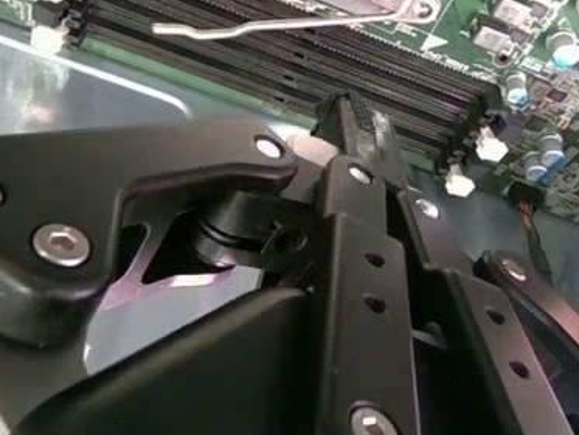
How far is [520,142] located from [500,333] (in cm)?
14.7

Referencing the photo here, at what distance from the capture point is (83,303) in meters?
0.073

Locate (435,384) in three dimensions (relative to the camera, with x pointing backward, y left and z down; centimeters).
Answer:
(-9.0, -2.1, 2.4)

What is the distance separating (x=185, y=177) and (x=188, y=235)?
0.064ft

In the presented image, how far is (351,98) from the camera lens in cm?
15.7

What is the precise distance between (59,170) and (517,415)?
6.8 cm

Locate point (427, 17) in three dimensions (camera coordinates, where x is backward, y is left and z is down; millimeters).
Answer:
(-187, -43, -62)

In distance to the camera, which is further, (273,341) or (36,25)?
(36,25)

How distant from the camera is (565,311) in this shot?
116 millimetres

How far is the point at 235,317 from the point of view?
83mm

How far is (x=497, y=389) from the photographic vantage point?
3.21 inches

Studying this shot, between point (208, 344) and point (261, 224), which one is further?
point (261, 224)

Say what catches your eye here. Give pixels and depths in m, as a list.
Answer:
- thin lever [264,25]: 0.194 m

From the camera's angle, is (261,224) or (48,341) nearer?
(48,341)

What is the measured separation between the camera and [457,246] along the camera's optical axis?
12.2cm

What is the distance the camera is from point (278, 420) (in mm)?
72

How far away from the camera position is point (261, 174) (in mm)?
109

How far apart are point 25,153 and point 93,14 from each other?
13.2cm
